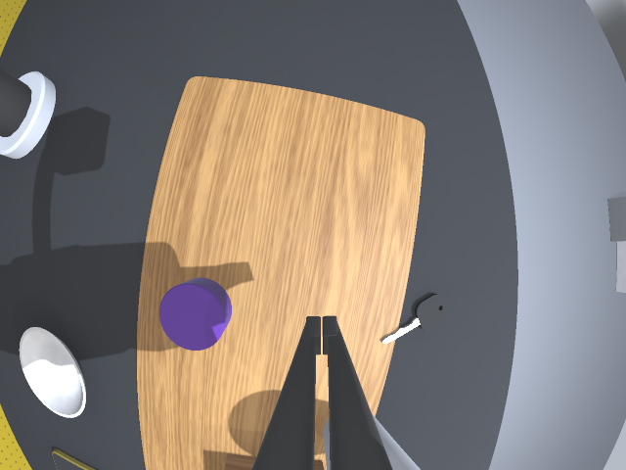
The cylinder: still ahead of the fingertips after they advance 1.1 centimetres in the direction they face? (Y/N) Y.
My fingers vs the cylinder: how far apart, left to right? About 7.6 centimetres left, I think.
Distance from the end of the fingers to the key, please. Something like 11.7 centimetres.
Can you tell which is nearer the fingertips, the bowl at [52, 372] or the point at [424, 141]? Closer one's the point at [424, 141].
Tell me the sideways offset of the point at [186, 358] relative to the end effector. About 10.1 centimetres left.
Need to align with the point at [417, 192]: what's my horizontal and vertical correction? 7.6 centimetres right and 4.0 centimetres up.
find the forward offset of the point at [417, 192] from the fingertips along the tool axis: About 10.8 centimetres along the axis.
